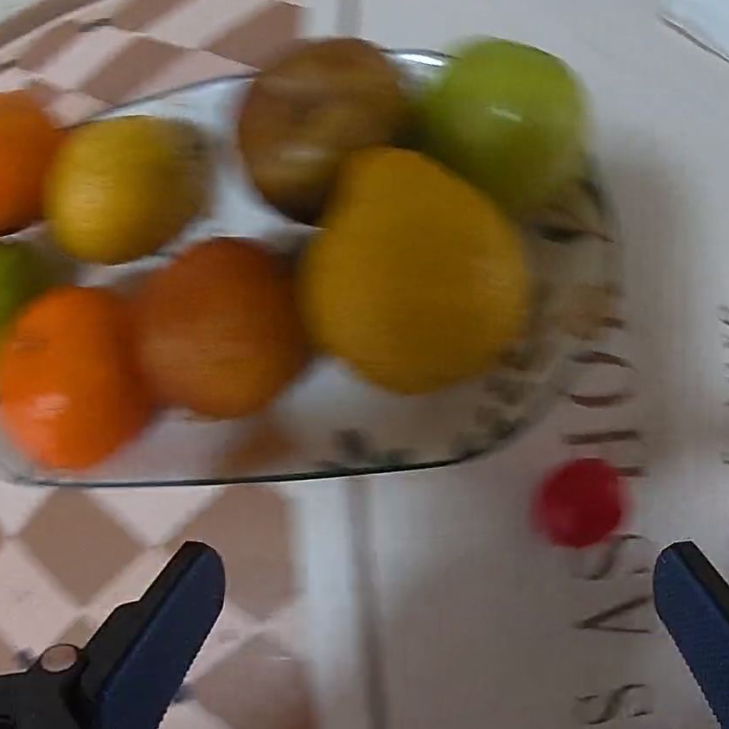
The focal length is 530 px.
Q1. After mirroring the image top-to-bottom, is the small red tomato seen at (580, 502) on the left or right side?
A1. Right

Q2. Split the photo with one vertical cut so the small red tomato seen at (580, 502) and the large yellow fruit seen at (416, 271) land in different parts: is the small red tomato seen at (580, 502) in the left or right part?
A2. Right

